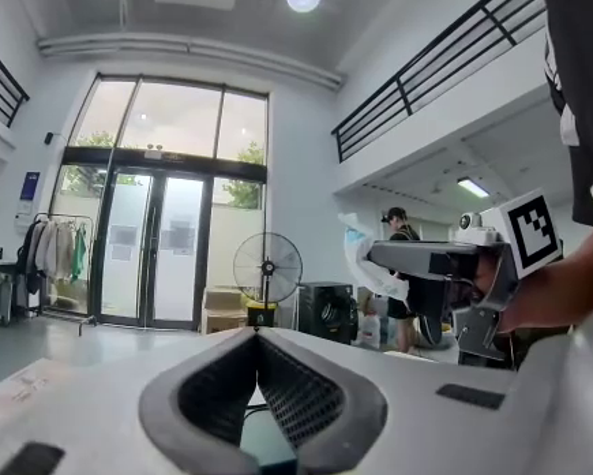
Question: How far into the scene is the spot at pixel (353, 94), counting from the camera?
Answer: Around 3.65 m.

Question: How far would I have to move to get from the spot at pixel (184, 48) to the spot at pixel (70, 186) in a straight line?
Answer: Around 3.27 m.

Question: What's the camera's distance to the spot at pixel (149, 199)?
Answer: Around 2.68 m.

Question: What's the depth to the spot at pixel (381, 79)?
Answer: Around 2.99 m.

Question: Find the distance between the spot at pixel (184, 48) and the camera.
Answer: Around 2.57 m.

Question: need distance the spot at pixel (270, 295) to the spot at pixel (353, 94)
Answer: Around 4.04 m.

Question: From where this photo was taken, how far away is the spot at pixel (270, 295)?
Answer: Around 2.66 m.

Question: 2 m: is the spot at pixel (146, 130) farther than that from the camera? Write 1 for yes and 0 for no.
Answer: 1

